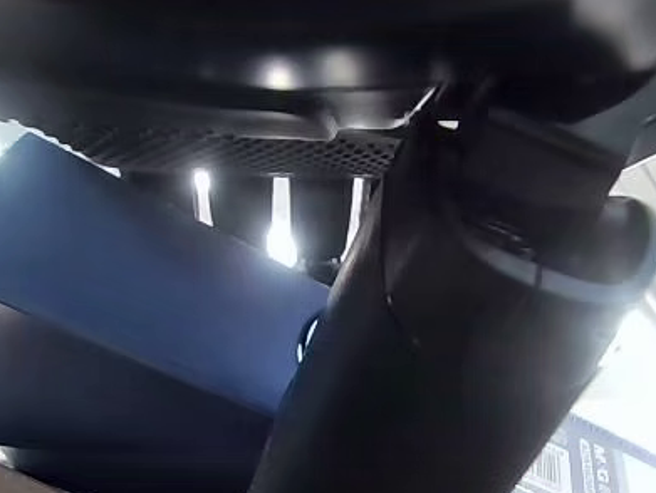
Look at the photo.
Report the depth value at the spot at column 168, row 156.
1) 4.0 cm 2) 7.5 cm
2
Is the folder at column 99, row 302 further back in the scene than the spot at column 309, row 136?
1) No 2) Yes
2
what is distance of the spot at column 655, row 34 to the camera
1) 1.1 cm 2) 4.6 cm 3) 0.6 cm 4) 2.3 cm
2
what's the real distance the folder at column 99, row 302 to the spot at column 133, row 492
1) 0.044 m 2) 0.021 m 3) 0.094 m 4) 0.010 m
1
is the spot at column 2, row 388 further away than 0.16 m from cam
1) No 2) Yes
1
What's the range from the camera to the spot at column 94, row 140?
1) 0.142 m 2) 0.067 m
2
